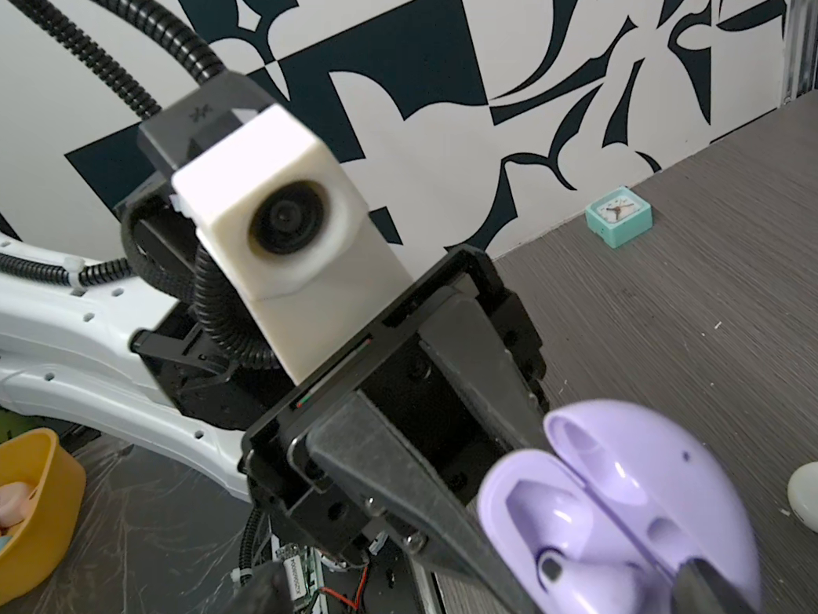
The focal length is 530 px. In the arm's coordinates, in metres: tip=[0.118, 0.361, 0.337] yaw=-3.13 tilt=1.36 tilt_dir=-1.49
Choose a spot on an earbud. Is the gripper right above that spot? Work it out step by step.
Earbud: at (597, 595)
Where the gripper would land: below the picture
Error right in the picture ≈ 0.020 m
Error up in the picture ≈ -0.002 m
Picture right, in the arm's axes = (cos(yaw), sin(yaw)) = (cos(-3.13), sin(-3.13)) = (-1.000, -0.012)
Picture up, in the arm's axes = (-sin(yaw), cos(yaw)) = (0.012, -1.000)
Move = error right × picture right + error up × picture up = 0.020 × (-1.000, -0.012) + (-0.002) × (0.012, -1.000) = (-0.020, 0.002) m
Target = tip + move = (0.118, 0.361) + (-0.020, 0.002) = (0.098, 0.363) m
Length of the move = √((-0.020)² + 0.002²) = 0.02010 m
Lined up (within 0.02 m)? 0.02010 ≥ 0.02, so no
